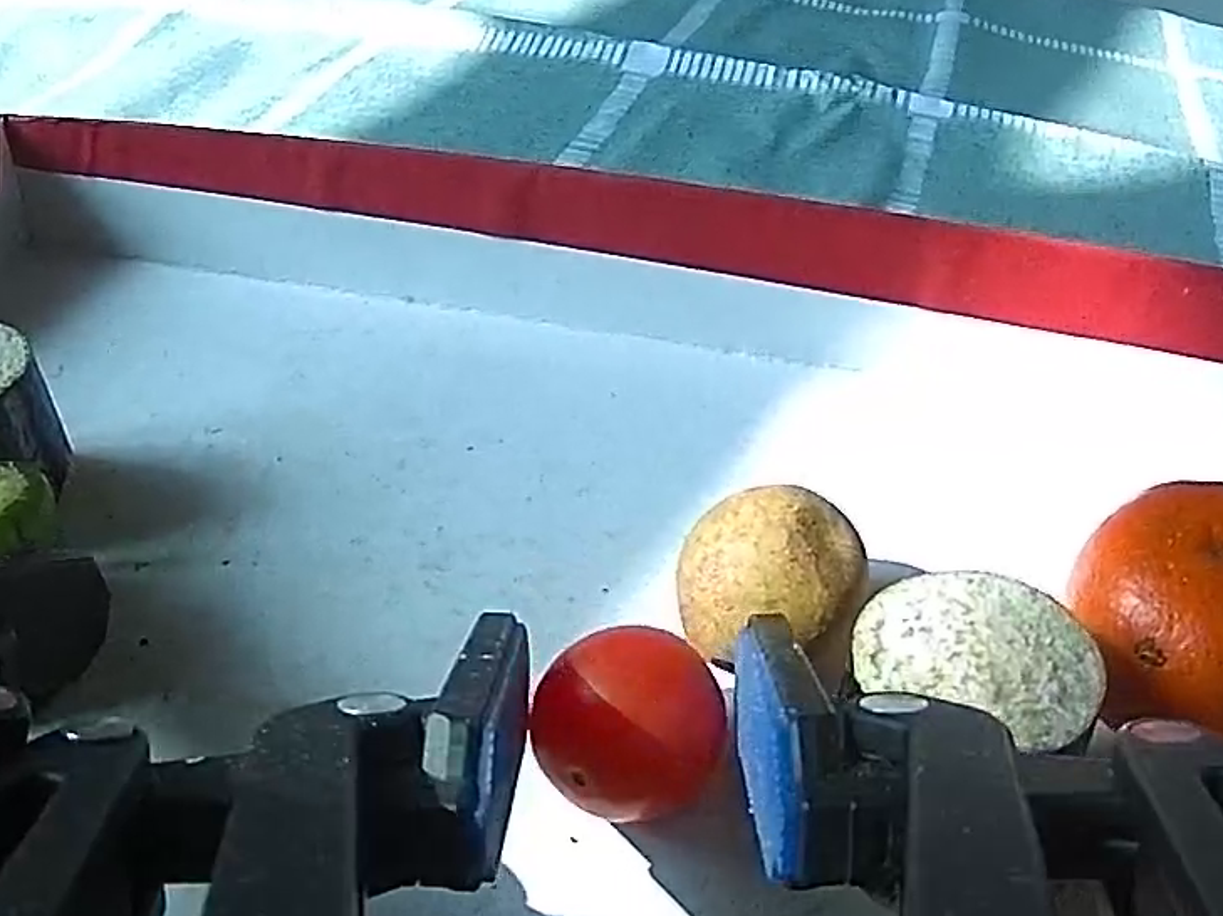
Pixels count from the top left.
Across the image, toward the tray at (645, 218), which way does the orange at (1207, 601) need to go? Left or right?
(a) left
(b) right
a

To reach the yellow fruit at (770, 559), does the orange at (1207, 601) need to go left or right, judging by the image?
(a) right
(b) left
b

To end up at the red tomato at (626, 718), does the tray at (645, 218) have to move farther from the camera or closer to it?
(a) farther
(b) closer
b

